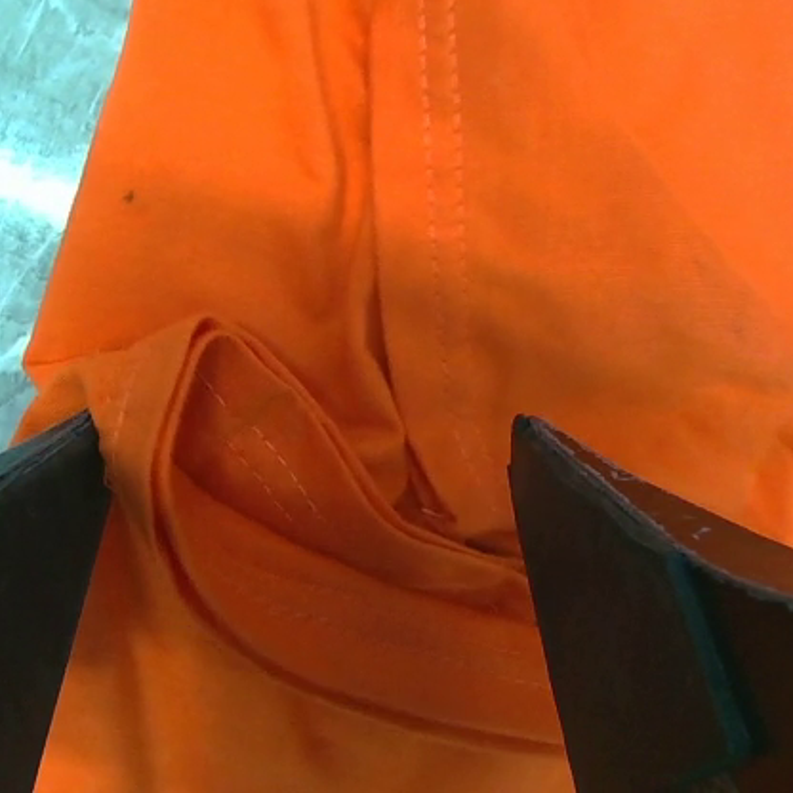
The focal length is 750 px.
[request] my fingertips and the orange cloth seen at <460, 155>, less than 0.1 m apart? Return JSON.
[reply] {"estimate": true}
